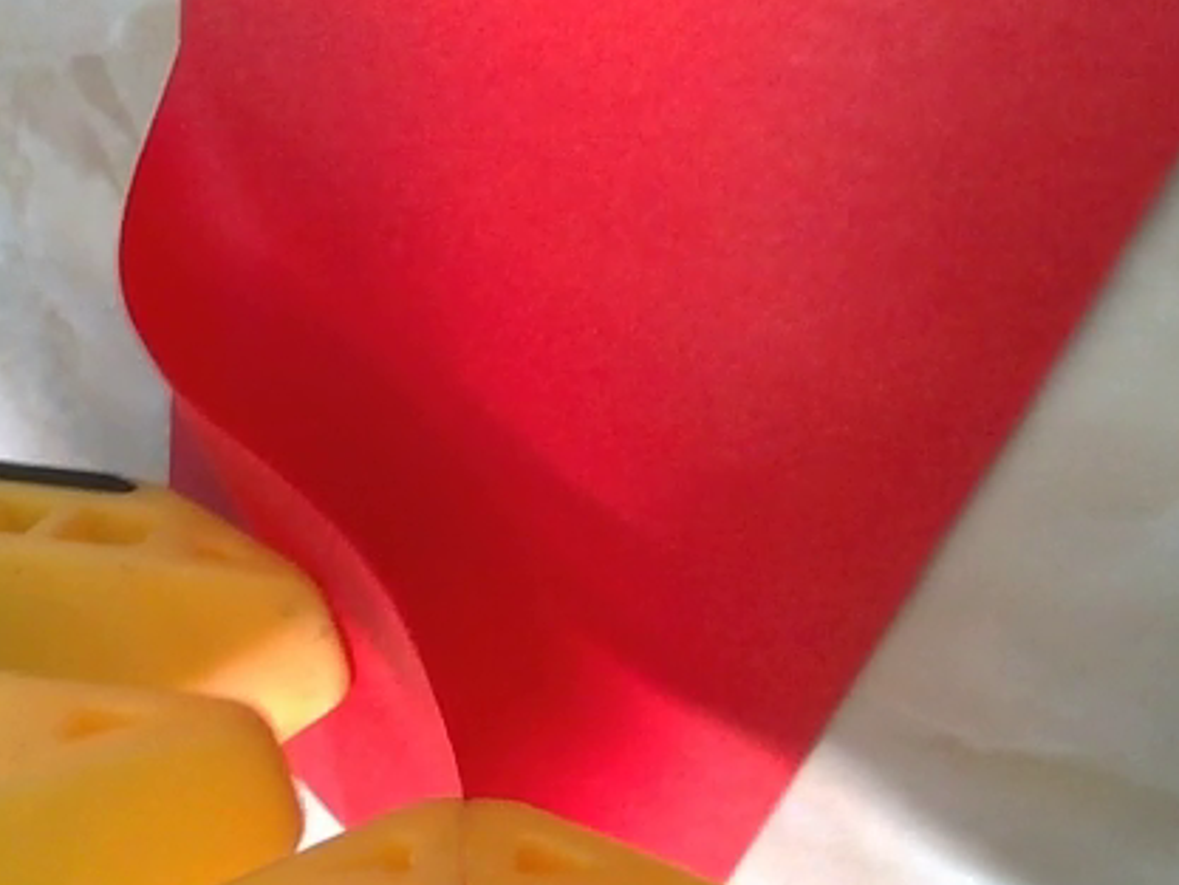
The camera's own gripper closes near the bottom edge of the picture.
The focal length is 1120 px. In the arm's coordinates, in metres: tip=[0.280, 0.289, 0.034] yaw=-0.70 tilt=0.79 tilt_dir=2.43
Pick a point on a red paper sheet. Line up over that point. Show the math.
Red paper sheet: at (663, 142)
Where the gripper would land: (624, 738)
Error right in the picture ≈ -0.002 m
Error up in the picture ≈ 0.056 m
Picture right, in the arm's axes = (cos(yaw), sin(yaw)) = (cos(-0.70), sin(-0.70)) = (0.765, -0.644)
Picture up, in the arm's axes = (-sin(yaw), cos(yaw)) = (0.644, 0.765)
Move = error right × picture right + error up × picture up = -0.002 × (0.765, -0.644) + 0.056 × (0.644, 0.765) = (0.035, 0.044) m
Goal = tip + move = (0.280, 0.289) + (0.035, 0.044) = (0.315, 0.333) m
Distance to move = √(0.035² + 0.044²) = 0.056 m
Lined up to begin with (within 0.02 m)? 0.056 ≥ 0.02, so no
